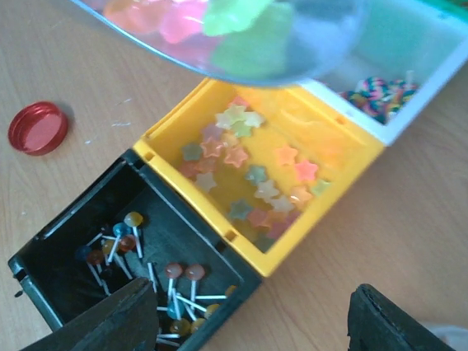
- Work out how far the gripper fingertips are from the round red lid at <38, 128>. (Unit: millimeters)
- 380 millimetres
